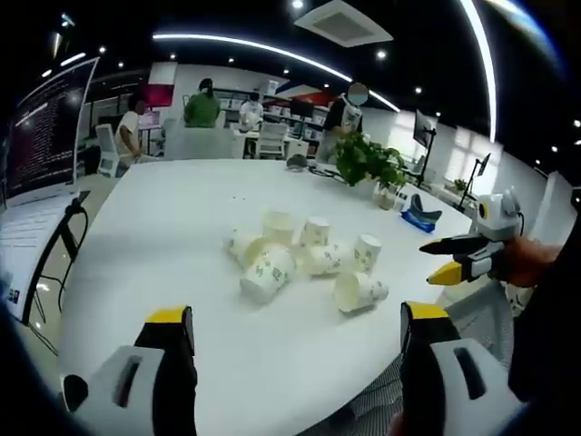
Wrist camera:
**How far off is point (225, 218) from point (379, 100)? Answer in centimetres. Number only.**
629.0

**the depth at point (310, 289)? Answer in centimetres. Number only.**
34.7

**Could you estimate how far point (379, 100) is from the camera? Answer in centimetres. Number only.**
476.5

